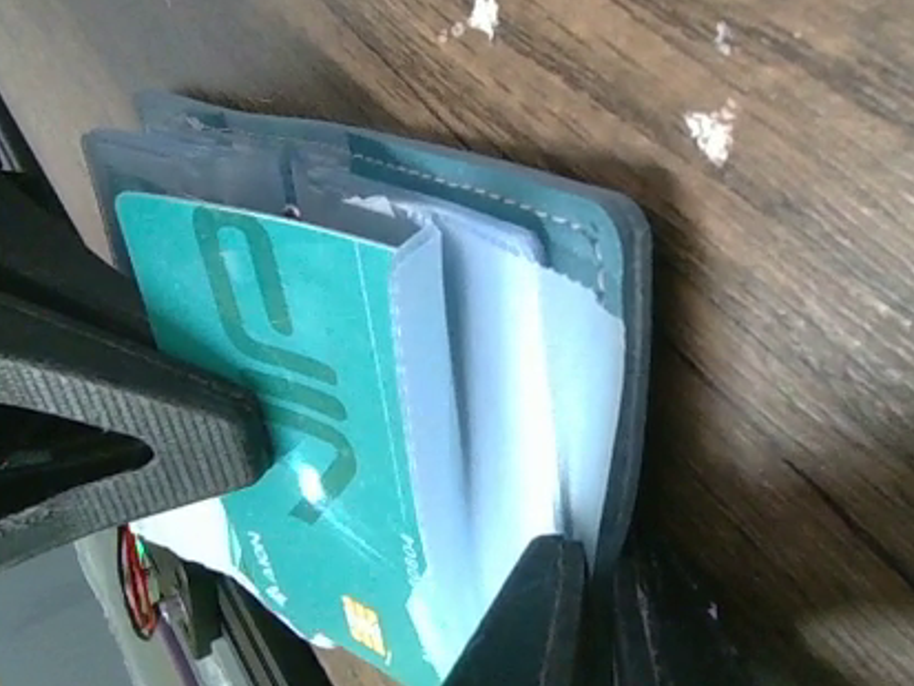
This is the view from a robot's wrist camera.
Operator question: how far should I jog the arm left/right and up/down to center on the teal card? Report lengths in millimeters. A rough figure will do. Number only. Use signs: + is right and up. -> -42, +20
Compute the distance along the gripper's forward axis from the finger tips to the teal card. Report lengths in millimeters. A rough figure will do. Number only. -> 28
